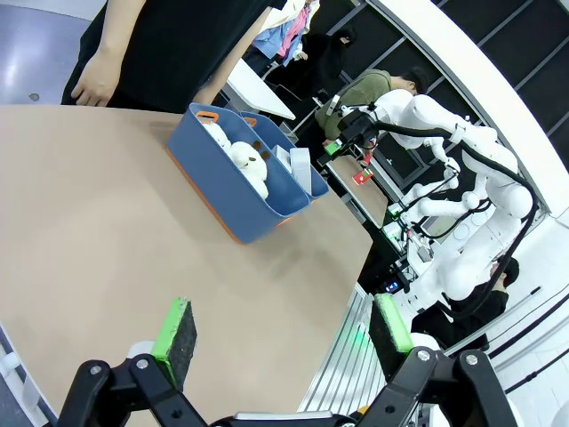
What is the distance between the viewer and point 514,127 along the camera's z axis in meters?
3.291

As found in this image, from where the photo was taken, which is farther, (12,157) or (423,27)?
(423,27)

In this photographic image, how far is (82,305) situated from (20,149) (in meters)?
0.228

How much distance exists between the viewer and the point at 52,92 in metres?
1.555

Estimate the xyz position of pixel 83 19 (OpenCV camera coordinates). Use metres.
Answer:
(-2.035, -2.015, 2.351)

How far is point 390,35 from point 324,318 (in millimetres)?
4626

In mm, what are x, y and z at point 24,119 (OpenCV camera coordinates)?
(-374, -142, 340)

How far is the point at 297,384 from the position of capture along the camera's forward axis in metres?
0.428

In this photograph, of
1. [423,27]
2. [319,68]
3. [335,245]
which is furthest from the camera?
[423,27]

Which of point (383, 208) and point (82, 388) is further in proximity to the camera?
point (383, 208)

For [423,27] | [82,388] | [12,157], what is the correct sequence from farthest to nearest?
[423,27], [12,157], [82,388]

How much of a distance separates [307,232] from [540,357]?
8.089ft

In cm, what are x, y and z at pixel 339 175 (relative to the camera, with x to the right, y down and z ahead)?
(37.7, -29.2, 218.1)

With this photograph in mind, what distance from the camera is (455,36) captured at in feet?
11.200

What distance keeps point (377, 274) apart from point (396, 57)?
3.344 meters

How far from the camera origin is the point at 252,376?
1.257 ft

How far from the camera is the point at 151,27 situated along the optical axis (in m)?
0.548

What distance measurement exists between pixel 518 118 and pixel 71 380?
463.6cm

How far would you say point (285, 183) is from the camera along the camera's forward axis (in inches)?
27.66

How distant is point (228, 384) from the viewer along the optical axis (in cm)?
35.0

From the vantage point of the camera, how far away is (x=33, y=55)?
61.63 inches

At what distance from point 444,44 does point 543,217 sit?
2.714 meters

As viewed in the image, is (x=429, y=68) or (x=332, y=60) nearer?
(x=332, y=60)
